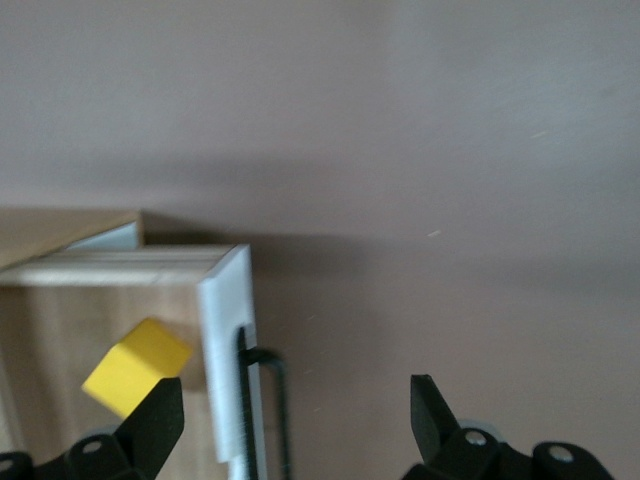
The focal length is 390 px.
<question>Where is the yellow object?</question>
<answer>in the open drawer</answer>
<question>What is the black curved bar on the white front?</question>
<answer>a handle</answer>
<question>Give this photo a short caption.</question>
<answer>A robot gripper hovers near an open wooden drawer holding a yellow block.</answer>
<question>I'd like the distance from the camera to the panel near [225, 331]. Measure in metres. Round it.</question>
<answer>0.26 m.</answer>
